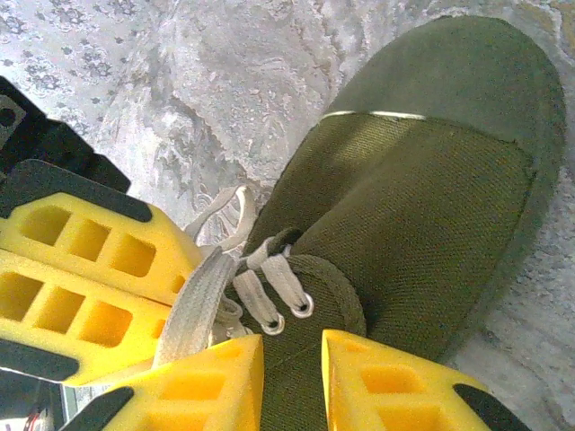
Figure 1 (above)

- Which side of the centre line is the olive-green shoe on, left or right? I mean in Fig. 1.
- Right.
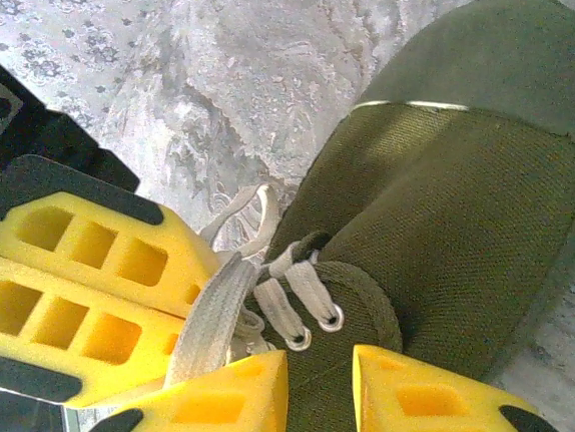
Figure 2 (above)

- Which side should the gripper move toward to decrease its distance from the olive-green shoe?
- Right.
